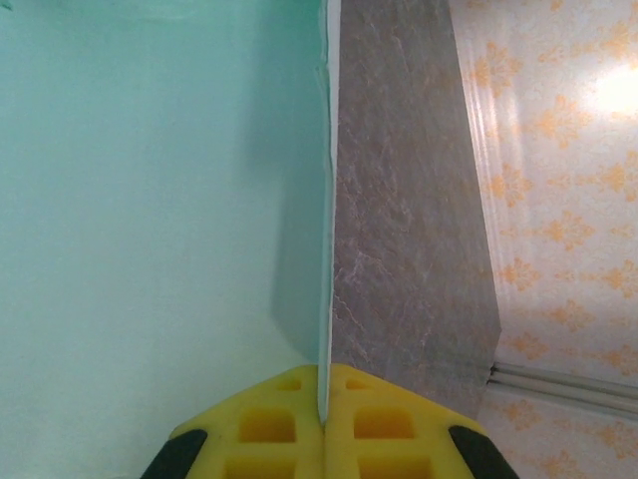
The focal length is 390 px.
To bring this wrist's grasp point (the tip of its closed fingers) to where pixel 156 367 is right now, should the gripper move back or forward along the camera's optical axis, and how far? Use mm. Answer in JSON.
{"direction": "forward", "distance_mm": 44}

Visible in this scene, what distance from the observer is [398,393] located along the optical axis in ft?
0.247

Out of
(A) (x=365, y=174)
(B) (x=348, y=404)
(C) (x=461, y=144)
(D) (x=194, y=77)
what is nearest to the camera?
(B) (x=348, y=404)

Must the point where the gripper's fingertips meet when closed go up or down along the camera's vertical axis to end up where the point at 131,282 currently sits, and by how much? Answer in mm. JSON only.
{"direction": "up", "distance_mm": 19}

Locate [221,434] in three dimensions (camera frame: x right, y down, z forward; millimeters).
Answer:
(-16, 32, 63)

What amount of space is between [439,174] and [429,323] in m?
0.149

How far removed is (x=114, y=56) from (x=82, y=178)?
0.043 metres

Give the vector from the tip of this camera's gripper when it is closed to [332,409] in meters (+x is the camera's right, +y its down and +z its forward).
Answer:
(0.001, -0.004, -0.024)

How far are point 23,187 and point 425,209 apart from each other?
31.0 cm

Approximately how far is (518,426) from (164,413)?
62.5 centimetres

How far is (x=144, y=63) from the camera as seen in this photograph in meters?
0.138

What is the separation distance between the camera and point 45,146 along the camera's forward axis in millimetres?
121

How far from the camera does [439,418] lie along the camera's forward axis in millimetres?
66

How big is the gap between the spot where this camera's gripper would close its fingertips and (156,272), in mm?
79

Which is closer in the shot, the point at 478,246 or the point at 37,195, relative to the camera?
the point at 37,195

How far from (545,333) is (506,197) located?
240mm

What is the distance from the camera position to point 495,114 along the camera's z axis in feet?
1.498

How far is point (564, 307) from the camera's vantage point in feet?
1.808

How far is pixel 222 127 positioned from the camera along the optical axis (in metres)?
0.154

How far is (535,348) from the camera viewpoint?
0.617 m

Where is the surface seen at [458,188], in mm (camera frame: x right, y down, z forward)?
(154, -55, 444)

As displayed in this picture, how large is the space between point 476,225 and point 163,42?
0.445 meters

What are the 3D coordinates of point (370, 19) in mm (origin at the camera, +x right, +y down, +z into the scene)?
(34, -158, 281)

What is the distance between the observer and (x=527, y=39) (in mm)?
402

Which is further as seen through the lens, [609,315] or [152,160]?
[609,315]

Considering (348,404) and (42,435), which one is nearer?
(348,404)

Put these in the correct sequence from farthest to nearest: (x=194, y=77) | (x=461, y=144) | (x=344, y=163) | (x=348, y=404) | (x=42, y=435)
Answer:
(x=461, y=144), (x=344, y=163), (x=194, y=77), (x=42, y=435), (x=348, y=404)
